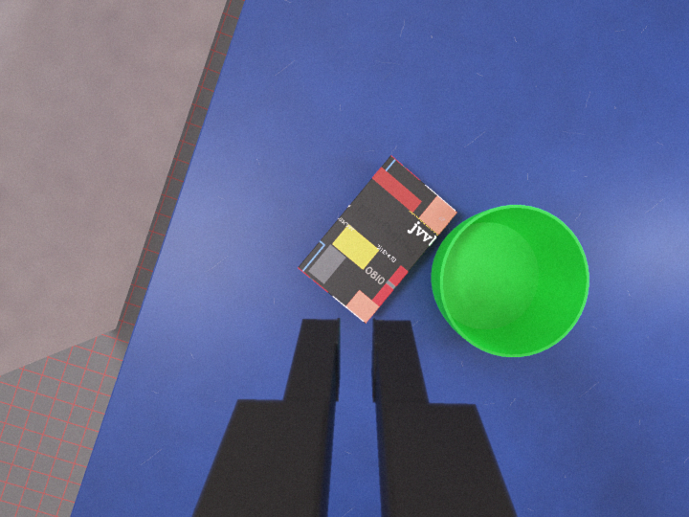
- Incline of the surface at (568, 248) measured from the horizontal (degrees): 87
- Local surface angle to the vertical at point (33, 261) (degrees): 0
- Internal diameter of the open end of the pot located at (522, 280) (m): 0.13
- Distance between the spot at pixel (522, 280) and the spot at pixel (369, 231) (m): 0.18
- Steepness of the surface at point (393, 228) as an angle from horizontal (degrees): 0
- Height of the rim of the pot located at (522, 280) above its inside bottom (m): 0.06
